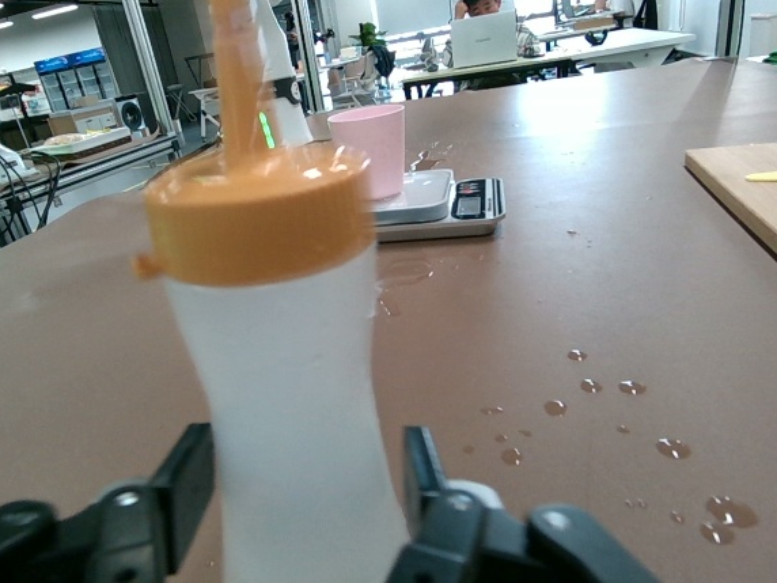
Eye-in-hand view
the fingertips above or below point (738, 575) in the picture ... Above
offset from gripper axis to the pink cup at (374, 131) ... Right 4.1 cm; up 14.1 cm
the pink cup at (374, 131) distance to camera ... 49.8 cm
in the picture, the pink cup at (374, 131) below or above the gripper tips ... Above
